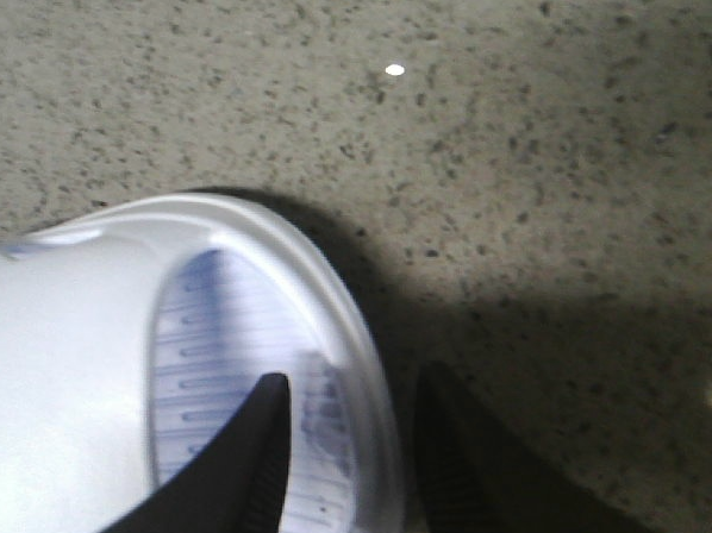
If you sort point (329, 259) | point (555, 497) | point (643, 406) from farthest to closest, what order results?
1. point (329, 259)
2. point (643, 406)
3. point (555, 497)

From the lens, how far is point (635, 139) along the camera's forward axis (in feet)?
0.40

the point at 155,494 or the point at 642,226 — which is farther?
the point at 642,226

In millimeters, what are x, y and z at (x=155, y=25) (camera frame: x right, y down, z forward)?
(-62, -74, 178)

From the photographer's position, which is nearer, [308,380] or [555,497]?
[555,497]

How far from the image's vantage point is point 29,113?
7.95 inches

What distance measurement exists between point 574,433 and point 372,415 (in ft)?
0.14

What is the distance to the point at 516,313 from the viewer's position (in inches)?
5.18

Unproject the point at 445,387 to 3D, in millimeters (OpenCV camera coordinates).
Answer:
(16, 21, 102)

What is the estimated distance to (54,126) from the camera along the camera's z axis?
0.645ft

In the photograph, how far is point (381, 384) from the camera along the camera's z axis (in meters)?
0.13

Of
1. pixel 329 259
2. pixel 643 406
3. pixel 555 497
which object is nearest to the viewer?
pixel 555 497

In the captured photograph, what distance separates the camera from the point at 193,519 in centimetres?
6.8

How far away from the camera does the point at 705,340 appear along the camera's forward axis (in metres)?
0.12

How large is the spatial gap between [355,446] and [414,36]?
97 mm

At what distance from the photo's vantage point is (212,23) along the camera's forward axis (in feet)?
0.56

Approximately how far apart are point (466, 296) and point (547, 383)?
2.6cm

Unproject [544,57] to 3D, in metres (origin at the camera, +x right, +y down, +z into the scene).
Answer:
(0.042, -0.047, 0.130)

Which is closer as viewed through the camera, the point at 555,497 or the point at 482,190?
the point at 555,497

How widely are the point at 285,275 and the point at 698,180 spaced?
0.09 metres

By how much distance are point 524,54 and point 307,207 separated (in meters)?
0.07

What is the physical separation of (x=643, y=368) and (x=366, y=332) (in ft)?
0.19

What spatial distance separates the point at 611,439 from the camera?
4.85 inches
